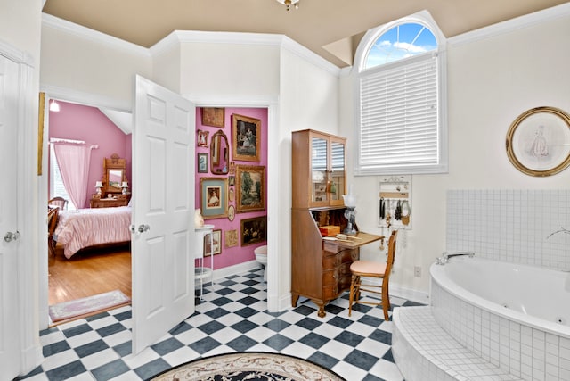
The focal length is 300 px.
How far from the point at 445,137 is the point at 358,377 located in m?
2.47

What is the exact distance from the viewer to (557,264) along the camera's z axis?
8.61ft

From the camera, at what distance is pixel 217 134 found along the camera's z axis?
165 inches

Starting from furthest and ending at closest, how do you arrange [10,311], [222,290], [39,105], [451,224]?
[222,290] > [451,224] > [39,105] > [10,311]

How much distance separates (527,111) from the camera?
9.04 ft

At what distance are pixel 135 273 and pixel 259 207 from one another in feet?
8.60

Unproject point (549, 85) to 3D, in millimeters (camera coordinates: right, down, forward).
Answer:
(2350, -935, 2674)

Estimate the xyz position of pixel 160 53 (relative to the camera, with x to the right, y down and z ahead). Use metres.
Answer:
(-1.38, -1.53, 3.35)

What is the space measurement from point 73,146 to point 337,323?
782cm

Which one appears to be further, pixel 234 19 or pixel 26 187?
pixel 234 19

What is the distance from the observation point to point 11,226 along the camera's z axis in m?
2.03

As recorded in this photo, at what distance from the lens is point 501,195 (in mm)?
2883

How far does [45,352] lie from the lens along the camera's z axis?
236cm

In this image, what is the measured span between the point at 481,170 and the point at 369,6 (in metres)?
1.91

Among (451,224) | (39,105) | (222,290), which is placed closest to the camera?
(39,105)

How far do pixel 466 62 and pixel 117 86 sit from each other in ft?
12.1

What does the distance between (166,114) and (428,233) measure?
9.72 ft

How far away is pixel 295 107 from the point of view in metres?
3.40

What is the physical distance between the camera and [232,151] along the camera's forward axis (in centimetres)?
437

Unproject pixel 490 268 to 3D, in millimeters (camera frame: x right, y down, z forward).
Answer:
(1866, 704, 2730)

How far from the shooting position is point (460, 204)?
10.2 feet

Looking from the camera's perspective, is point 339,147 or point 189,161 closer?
point 189,161

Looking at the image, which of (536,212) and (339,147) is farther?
(339,147)
